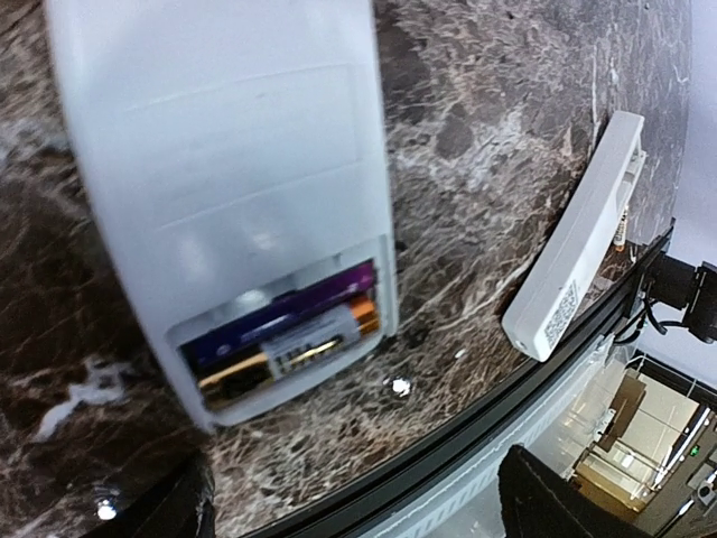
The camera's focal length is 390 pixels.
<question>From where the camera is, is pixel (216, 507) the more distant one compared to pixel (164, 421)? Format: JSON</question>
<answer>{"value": true}</answer>
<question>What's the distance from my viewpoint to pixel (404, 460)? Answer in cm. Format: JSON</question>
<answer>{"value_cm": 15.9}</answer>
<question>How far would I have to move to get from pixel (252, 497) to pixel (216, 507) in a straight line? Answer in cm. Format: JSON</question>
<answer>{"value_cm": 1.3}</answer>
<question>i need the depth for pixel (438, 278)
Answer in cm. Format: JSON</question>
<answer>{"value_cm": 12.4}</answer>
